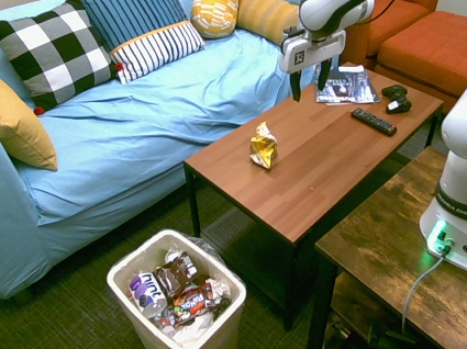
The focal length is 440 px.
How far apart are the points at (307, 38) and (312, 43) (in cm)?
1.9
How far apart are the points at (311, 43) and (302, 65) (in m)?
0.057
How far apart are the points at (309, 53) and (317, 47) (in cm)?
2.8
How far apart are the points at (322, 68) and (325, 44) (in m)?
0.078
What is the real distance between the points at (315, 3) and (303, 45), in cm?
17.9
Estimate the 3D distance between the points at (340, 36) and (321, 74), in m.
0.110
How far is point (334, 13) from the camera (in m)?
0.839
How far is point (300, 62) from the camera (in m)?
1.040
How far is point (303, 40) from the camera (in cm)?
101.9
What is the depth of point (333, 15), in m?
0.842
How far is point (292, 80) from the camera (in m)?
1.088
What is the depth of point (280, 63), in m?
1.030
